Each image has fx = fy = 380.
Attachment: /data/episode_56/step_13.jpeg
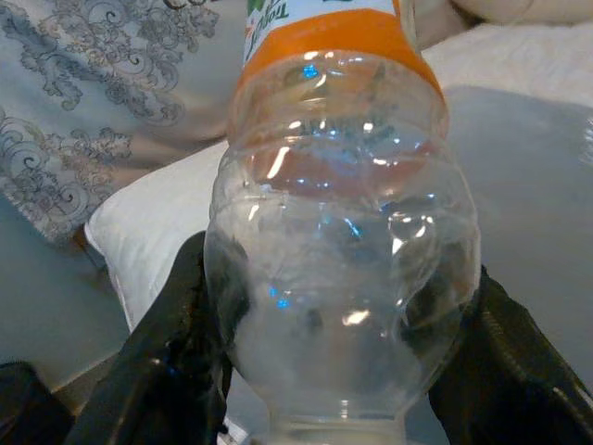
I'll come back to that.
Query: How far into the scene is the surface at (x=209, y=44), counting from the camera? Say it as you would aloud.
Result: Seventy-seven centimetres.
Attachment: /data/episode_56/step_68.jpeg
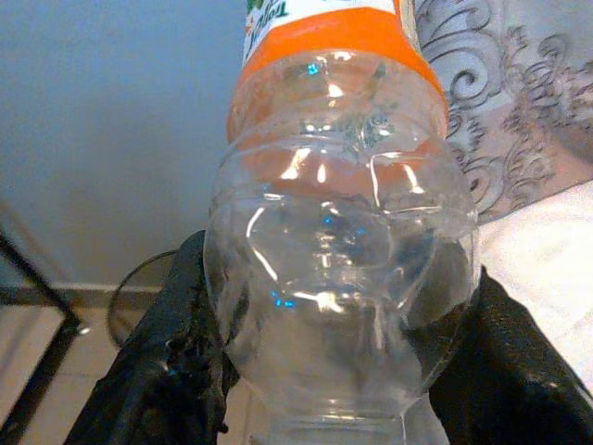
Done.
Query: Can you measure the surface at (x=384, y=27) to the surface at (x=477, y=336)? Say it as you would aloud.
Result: Seven centimetres.
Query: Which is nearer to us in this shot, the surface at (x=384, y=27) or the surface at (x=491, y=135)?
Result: The surface at (x=384, y=27).
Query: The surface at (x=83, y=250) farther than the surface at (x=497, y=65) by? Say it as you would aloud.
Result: Fifty-nine centimetres.
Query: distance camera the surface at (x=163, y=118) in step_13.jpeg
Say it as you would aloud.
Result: Seventy-six centimetres.
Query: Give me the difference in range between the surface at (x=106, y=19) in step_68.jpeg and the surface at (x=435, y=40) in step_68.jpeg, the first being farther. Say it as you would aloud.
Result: Twenty-two centimetres.
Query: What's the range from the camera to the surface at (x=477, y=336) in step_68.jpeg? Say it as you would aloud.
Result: Seven centimetres.
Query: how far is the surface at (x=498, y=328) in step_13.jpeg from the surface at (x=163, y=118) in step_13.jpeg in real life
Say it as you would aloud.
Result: Seventy-nine centimetres.
